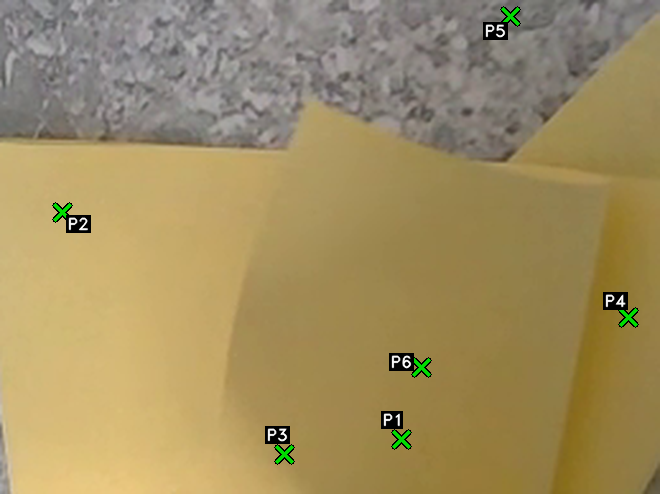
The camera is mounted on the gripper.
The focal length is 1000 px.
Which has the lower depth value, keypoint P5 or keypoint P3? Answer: Keypoint P5
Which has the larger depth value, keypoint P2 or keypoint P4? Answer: Keypoint P2
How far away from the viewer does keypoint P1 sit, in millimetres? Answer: 87 mm
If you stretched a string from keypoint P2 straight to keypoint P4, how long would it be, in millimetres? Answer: 57 mm
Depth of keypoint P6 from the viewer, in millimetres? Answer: 84 mm
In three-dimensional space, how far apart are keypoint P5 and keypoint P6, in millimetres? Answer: 30 mm
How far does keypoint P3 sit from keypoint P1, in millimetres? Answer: 13 mm
